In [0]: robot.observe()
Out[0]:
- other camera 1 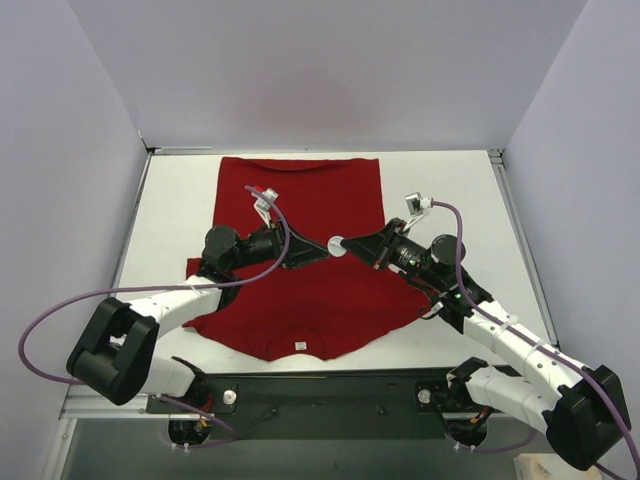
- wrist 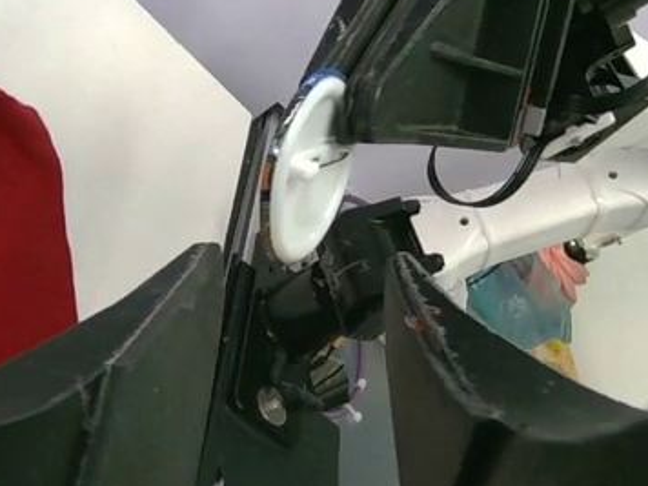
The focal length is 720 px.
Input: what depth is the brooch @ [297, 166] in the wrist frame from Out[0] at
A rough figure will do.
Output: approx. 145 mm
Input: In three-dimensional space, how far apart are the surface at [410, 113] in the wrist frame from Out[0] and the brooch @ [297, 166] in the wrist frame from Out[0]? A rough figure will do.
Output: approx. 46 mm
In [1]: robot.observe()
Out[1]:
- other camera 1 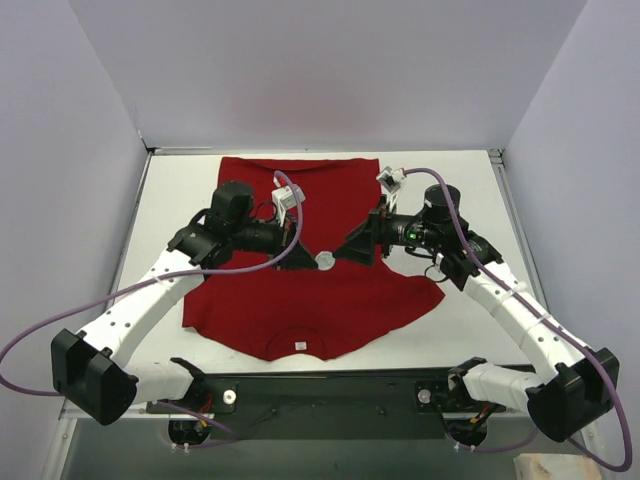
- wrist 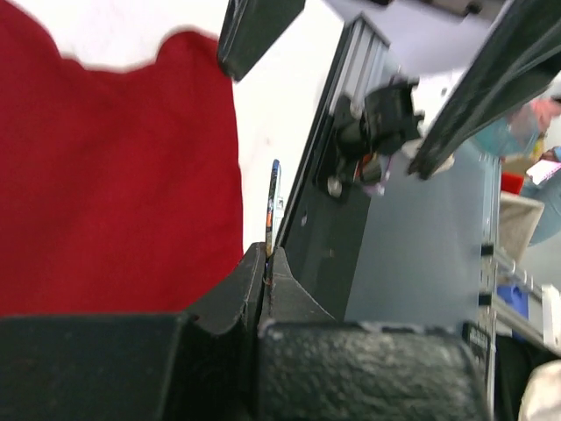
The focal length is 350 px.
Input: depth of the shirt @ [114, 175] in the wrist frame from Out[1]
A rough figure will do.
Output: approx. 355 mm
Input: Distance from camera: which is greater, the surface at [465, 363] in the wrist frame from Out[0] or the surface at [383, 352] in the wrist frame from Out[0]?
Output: the surface at [383, 352] in the wrist frame from Out[0]
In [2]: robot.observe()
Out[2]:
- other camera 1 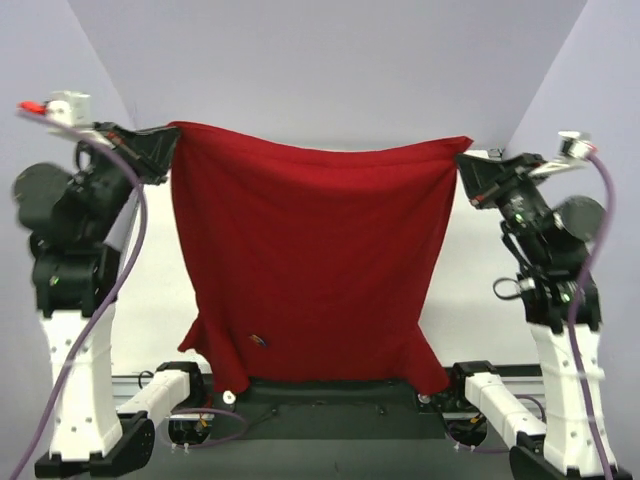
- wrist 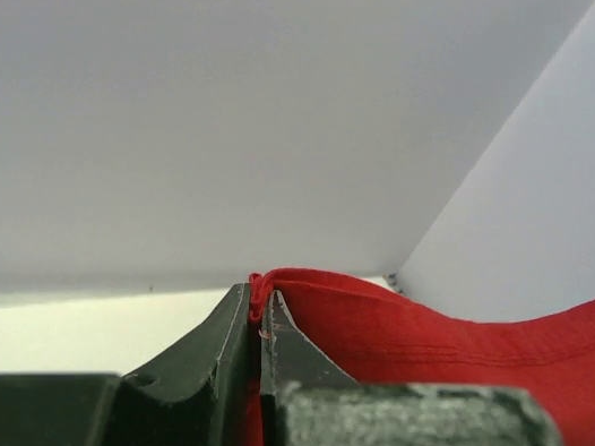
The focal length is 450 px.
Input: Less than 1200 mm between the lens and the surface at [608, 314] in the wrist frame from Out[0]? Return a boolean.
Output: false
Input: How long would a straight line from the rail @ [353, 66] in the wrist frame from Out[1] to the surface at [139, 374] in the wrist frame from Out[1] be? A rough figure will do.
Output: approx. 688 mm
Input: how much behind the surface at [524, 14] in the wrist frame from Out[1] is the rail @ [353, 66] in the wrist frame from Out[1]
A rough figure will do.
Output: approx. 539 mm
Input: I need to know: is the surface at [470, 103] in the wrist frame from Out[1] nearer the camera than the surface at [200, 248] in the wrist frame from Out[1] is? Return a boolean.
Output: true
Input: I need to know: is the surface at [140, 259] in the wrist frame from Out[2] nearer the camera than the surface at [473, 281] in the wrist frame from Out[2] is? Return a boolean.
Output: true
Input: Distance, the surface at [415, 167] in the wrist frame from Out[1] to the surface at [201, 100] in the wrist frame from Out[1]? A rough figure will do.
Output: approx. 362 mm
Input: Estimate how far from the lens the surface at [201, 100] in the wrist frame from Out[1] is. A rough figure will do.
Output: approx. 426 mm
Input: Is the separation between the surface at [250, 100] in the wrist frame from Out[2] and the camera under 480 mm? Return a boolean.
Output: false
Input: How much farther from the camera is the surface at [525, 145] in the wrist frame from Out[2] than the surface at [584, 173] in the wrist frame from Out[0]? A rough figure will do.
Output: 412 mm
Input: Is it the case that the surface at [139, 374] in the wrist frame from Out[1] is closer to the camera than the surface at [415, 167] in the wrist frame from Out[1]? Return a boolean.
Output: true
